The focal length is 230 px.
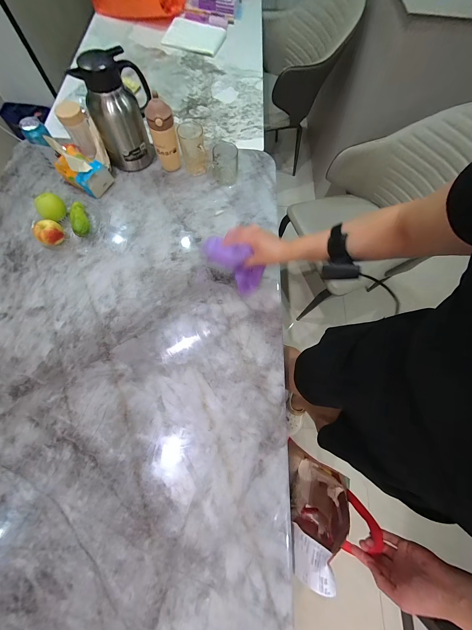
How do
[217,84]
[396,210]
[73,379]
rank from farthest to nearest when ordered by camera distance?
[217,84] → [73,379] → [396,210]

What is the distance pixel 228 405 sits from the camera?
0.551m

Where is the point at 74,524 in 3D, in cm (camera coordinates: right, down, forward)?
(-32.9, 42.5, 46.5)

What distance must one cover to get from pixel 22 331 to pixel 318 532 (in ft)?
3.453

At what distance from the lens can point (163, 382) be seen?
560 mm

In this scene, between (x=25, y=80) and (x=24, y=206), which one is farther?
(x=25, y=80)

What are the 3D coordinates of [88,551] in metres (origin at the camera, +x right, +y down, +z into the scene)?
(-0.292, 0.466, 0.453)

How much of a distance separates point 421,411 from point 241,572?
0.466m

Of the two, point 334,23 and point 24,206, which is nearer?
point 24,206

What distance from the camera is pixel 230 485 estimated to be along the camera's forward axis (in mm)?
498

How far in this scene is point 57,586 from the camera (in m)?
0.435

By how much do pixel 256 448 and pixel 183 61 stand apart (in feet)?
5.125

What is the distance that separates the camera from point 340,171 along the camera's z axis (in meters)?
1.123

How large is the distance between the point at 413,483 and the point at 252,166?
36.96 inches

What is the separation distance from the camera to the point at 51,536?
45.9cm

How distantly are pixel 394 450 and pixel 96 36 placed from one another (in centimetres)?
193.9

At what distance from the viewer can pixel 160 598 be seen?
0.432m

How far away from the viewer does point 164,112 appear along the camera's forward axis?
63.4 centimetres

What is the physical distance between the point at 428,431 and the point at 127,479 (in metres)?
0.590

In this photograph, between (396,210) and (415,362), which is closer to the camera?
(396,210)

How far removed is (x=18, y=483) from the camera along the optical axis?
483 millimetres

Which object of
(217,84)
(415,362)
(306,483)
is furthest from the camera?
(217,84)

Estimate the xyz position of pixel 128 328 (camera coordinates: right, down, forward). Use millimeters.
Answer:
(-281, 36, 600)
